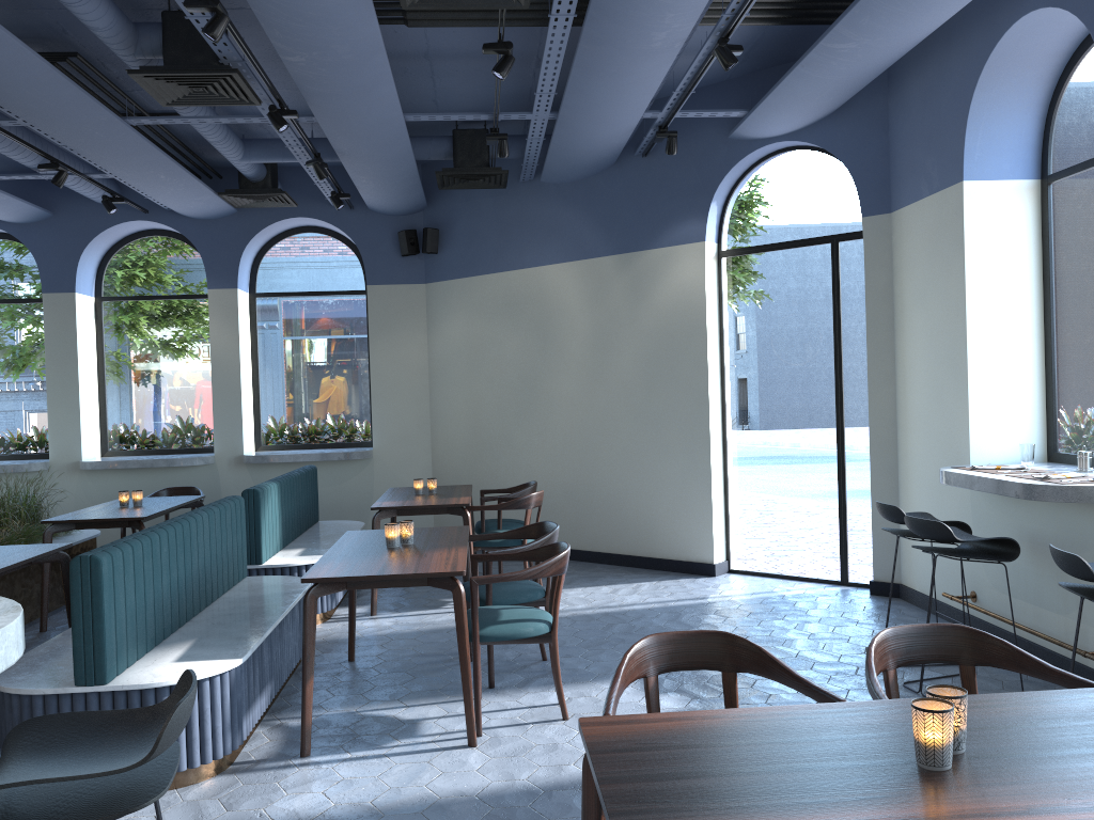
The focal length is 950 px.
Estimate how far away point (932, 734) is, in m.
1.803
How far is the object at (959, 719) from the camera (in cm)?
191.9
